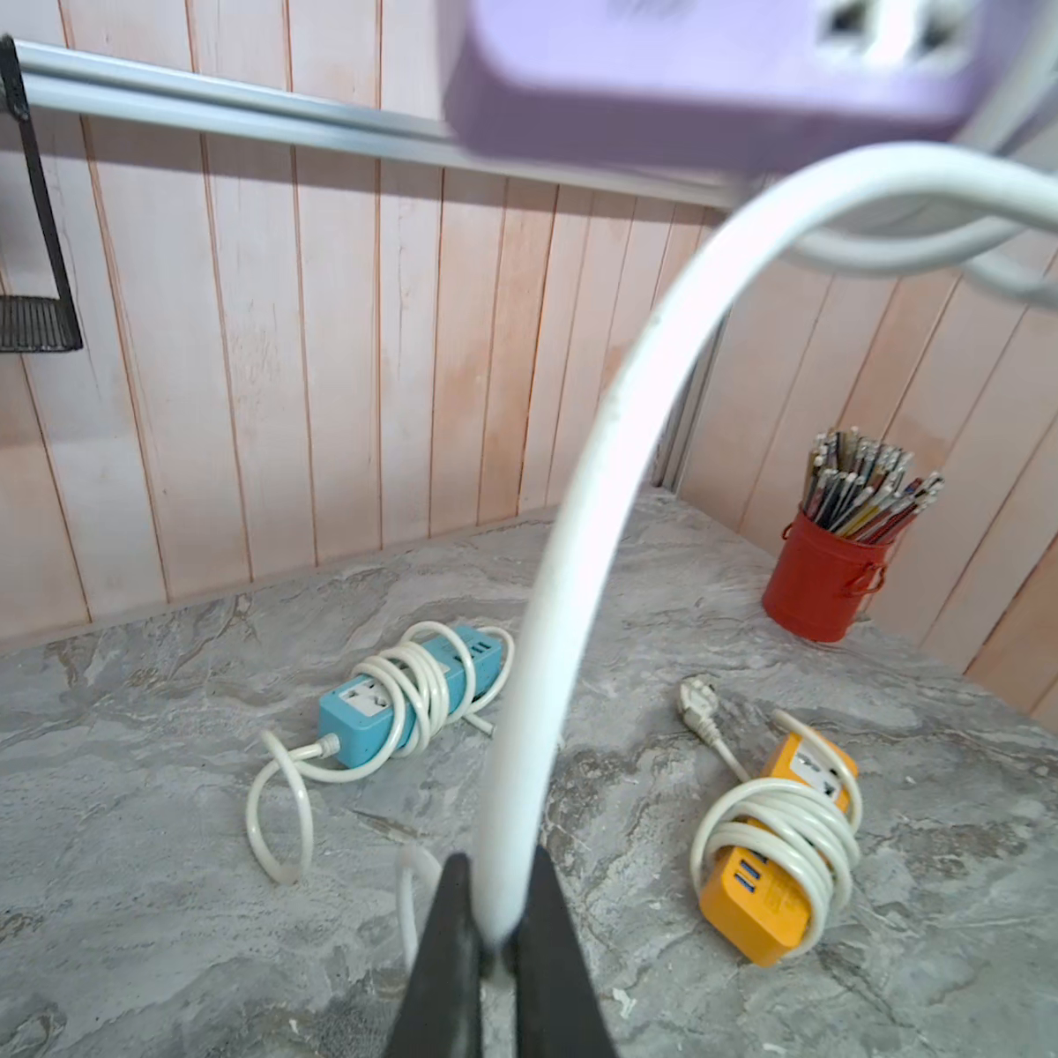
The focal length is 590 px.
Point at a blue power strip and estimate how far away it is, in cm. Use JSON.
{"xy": [354, 707], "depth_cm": 39.7}
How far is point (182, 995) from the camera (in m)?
0.305
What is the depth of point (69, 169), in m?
0.393
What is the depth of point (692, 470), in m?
0.902
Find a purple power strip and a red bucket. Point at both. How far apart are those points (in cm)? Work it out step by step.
Purple power strip: at (736, 85), depth ≈ 10.2 cm
Red bucket: at (830, 570), depth ≈ 59.0 cm
Gap across the image ≈ 30.1 cm
Depth gap = 59.0 - 10.2 = 48.8 cm
Total distance = √(gap across the image² + depth gap²) = √(30.1² + 48.8²) = 57.3 cm
